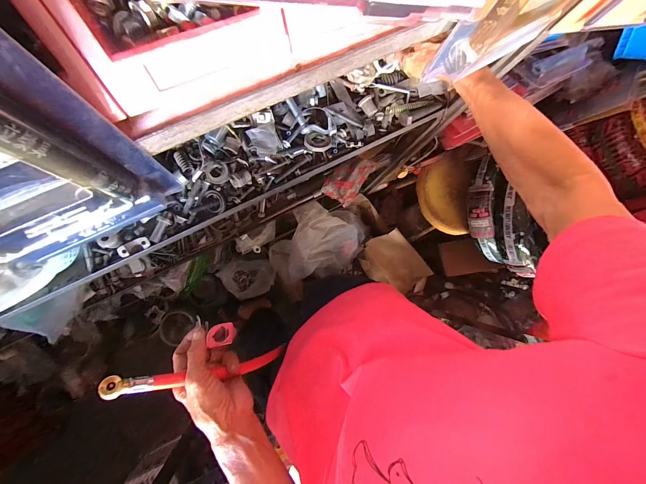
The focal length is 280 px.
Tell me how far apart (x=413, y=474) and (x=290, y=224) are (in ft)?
2.78

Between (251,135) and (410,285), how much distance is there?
2.979 feet

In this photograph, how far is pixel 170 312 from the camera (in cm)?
102.2

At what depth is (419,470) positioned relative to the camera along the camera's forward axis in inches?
7.44

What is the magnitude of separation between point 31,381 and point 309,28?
1.20 m

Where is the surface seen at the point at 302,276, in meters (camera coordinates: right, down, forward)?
(-0.069, 0.115, 0.927)

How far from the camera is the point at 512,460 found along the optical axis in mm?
155

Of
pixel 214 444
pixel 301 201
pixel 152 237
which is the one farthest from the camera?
pixel 301 201

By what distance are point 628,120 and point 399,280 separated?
82.5 cm

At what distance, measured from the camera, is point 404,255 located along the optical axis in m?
1.07

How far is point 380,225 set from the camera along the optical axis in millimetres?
1085

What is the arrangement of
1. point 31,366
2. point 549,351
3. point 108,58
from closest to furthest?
point 108,58 < point 549,351 < point 31,366

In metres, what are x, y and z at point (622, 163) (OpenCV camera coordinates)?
(0.923, -0.243, 0.850)

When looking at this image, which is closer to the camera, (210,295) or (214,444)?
(214,444)

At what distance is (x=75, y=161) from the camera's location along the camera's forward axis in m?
0.15

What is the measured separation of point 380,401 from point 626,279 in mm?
204

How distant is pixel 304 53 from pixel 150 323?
1.11 meters

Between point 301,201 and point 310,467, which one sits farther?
point 301,201

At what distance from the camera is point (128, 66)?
0.482 ft

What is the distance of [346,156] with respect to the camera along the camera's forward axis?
0.47m

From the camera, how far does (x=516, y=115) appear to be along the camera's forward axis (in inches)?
11.95

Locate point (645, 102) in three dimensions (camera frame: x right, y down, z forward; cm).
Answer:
(86.1, -37.3, 73.6)

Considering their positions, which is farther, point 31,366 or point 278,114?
point 31,366
